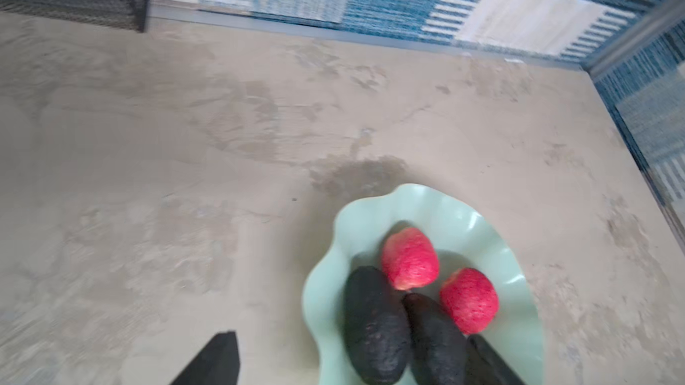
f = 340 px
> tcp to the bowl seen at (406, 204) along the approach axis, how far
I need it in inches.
8.9 inches.
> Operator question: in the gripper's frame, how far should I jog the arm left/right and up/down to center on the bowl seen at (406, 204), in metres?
Right 0.062 metres, then down 0.102 metres.
